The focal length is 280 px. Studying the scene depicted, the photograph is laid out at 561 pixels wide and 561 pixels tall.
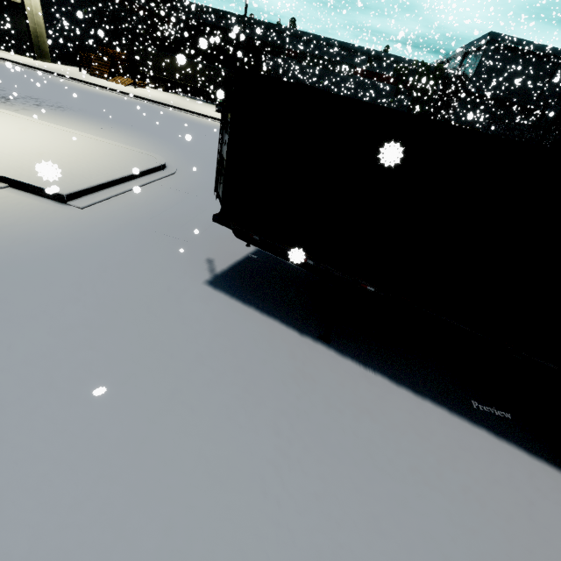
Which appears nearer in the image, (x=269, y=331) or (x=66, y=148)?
(x=269, y=331)

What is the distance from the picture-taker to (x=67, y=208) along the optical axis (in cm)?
690

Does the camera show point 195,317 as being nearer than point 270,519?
No

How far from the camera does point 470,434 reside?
4.16m

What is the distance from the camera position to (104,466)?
2.87 metres

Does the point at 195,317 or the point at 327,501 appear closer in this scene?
the point at 327,501

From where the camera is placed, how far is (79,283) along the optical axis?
4.90m

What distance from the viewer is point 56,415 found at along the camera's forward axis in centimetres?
315

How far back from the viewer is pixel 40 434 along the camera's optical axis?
2.97 metres

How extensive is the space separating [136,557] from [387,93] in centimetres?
5500

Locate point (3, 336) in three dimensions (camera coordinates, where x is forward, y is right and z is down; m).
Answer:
(3.79, -3.75, 0.75)

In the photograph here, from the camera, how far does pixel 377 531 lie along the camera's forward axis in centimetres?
293

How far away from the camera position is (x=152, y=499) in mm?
2748

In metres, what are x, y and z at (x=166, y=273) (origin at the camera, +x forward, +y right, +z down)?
(5.66, -2.29, -0.13)

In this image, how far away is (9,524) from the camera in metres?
2.39

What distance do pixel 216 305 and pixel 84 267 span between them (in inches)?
101

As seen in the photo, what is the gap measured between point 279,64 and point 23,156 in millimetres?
48195

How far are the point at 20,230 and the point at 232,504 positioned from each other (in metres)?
6.57

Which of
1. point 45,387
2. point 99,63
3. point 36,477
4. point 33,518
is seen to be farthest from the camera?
point 99,63

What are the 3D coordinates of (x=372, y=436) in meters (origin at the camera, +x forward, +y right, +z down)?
(3.77, 1.24, 2.10)

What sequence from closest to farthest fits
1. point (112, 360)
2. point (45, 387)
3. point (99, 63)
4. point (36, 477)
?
point (36, 477) → point (45, 387) → point (112, 360) → point (99, 63)

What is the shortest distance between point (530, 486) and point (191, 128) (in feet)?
73.4

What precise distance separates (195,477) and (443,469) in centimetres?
312
